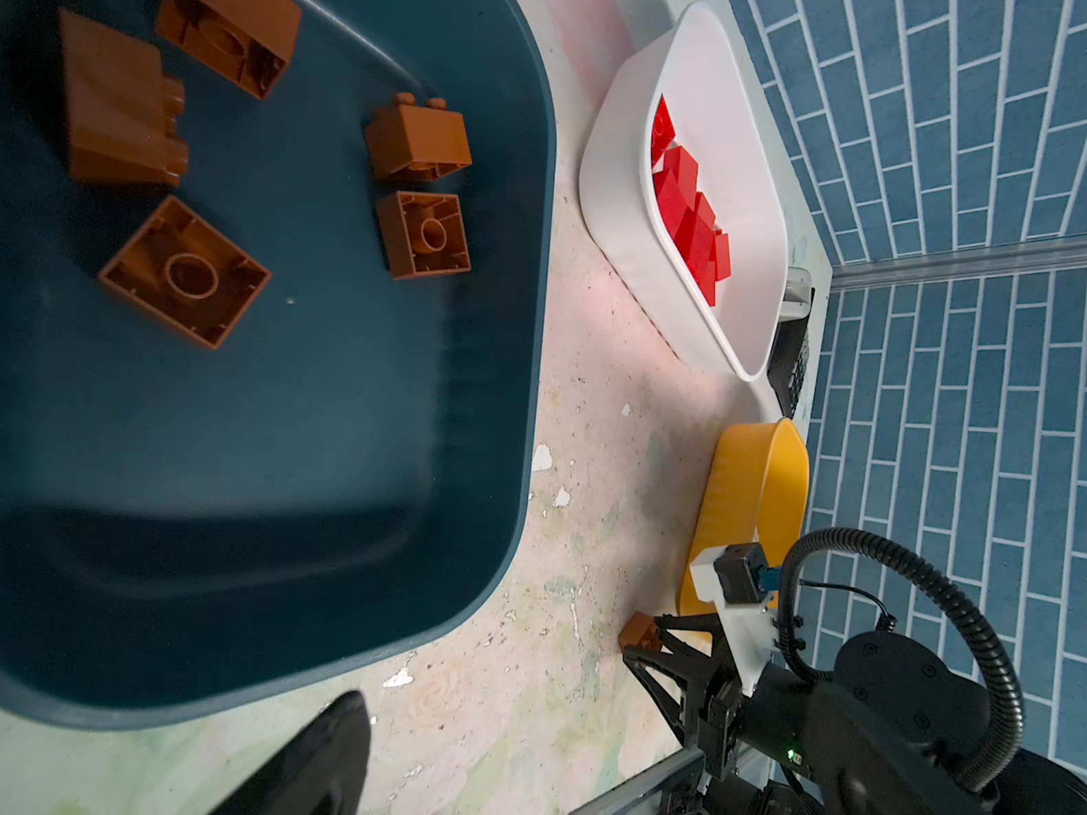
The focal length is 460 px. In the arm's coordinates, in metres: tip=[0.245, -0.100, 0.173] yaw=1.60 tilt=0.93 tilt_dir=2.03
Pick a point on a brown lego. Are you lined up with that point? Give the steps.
Brown lego: pixel (181, 272)
Spot straight below the gripper: (284, 540)
Error right in the image ≈ -0.027 m
Error up in the image ≈ 0.097 m
Image right, in the arm's axes = (cos(yaw), sin(yaw)) = (cos(1.60), sin(1.60)) = (-0.029, 1.000)
Image up, in the arm's axes = (-sin(yaw), cos(yaw)) = (-1.000, -0.029)
Move = error right · image right + error up · image up = -0.027 · (-0.029, 1.000) + 0.097 · (-1.000, -0.029) = (-0.096, -0.030) m
Goal = tip + move = (0.245, -0.100) + (-0.096, -0.030) = (0.149, -0.130) m
Distance to move = √((-0.096)² + (-0.030)²) = 0.101 m
Lined up (within 0.02 m)? 0.101 ≥ 0.02, so no
